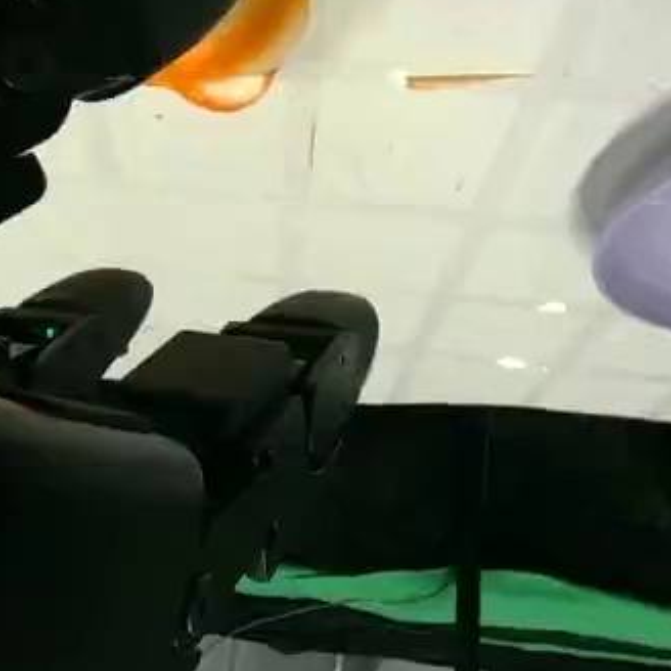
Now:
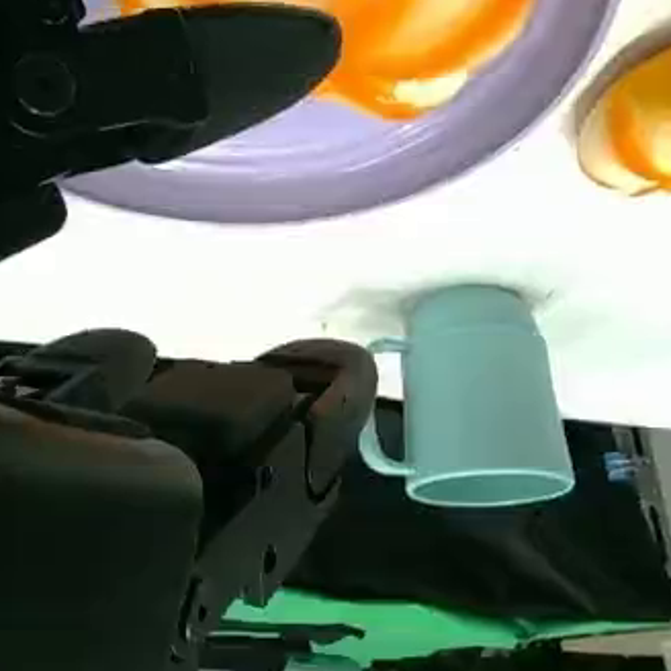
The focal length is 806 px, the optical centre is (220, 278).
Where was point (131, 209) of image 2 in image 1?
out of view
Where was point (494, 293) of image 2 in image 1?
out of view
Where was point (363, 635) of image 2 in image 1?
out of view
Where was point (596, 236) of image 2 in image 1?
out of view
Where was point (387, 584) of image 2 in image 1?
out of view
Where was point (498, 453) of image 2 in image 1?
out of view
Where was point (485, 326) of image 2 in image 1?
out of view
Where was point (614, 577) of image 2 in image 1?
out of view
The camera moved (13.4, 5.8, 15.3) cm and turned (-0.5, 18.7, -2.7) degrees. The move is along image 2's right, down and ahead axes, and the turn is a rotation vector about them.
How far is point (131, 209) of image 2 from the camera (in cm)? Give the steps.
Match in image 1: out of view, so can't triangulate
Depth by eye ≈ 29.5 cm
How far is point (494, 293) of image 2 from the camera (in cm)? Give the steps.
Match in image 1: out of view, so can't triangulate
Depth by eye ≈ 39.5 cm
